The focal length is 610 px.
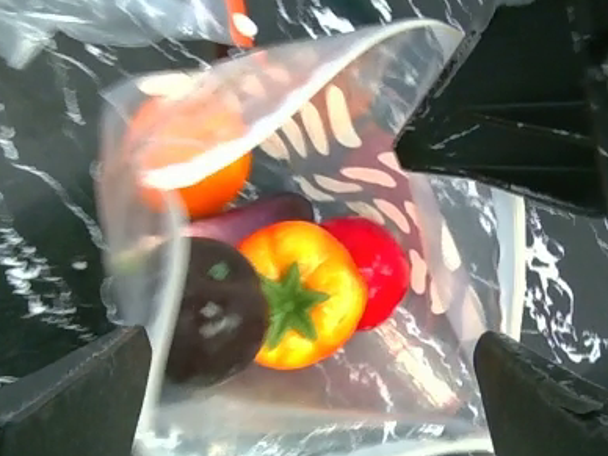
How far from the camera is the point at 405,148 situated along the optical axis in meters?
0.208

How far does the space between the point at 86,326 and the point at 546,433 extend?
0.332 m

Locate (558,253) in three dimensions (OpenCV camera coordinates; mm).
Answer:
(214, 21, 505)

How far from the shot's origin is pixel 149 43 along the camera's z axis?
467mm

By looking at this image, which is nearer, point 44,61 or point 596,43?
point 596,43

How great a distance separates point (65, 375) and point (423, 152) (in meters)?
0.137

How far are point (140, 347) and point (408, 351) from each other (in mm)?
318

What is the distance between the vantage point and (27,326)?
1.227ft

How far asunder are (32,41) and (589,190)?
0.357 meters

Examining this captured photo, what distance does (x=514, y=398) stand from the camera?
4.80 inches

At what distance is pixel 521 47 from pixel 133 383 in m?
0.127

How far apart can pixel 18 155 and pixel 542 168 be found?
34.8 cm

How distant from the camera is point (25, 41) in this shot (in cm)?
39.4

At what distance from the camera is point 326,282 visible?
0.991 ft

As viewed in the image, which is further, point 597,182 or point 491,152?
point 491,152

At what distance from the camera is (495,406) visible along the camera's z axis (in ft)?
0.445

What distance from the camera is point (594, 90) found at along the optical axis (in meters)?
0.130

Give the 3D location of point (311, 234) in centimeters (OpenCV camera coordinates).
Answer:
(0.4, 0.4, 31.1)

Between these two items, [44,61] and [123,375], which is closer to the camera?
[123,375]

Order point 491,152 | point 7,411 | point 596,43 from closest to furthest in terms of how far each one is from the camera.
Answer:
1. point 7,411
2. point 596,43
3. point 491,152

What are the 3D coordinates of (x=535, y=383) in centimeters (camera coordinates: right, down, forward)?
(4.3, 2.9, 11.1)

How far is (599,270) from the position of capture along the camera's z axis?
511mm

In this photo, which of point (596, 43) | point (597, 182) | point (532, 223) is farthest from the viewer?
point (532, 223)
